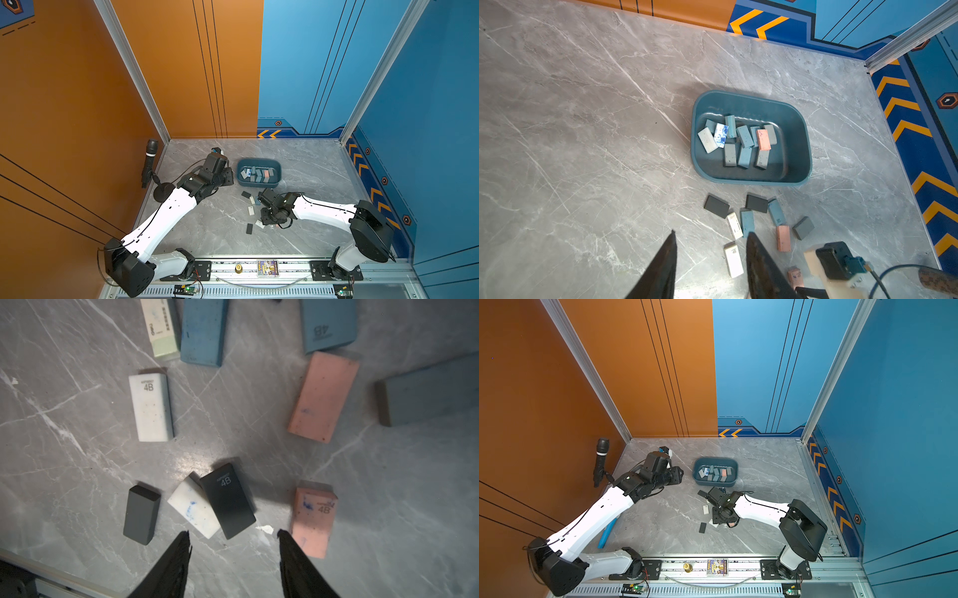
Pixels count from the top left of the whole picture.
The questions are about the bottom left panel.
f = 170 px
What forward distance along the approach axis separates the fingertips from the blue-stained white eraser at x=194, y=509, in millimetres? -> 33 millimetres
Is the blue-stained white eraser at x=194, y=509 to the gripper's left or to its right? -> left
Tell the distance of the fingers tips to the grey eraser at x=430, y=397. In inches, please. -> 4.9 inches
